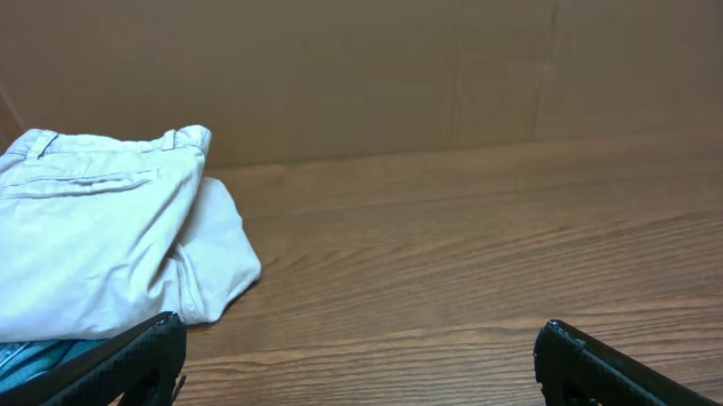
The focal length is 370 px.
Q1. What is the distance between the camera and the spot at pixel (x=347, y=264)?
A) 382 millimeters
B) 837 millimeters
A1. A

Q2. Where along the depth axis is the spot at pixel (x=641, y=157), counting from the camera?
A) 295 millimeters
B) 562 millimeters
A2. B

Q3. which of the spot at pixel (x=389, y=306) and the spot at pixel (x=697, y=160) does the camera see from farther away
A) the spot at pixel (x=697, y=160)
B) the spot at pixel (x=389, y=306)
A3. A

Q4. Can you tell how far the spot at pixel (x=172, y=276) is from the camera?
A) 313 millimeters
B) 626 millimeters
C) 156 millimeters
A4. A

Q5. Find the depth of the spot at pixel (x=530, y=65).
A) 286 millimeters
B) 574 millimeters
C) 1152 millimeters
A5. B

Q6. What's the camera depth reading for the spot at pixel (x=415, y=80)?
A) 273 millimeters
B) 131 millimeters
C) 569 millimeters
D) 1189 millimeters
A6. C

